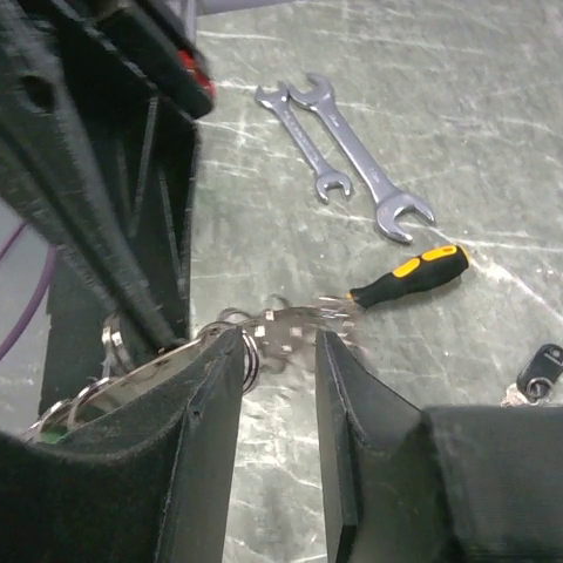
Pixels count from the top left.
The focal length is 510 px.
I need to move sideways to line up with the black key fob, and the move is nineteen centimetres to the right.
The lateral shift required before the jaws line up with the yellow-and-black screwdriver is nine centimetres to the right.
In the gripper's forward direction, the gap from the tips to the yellow-and-black screwdriver measures eighteen centimetres.
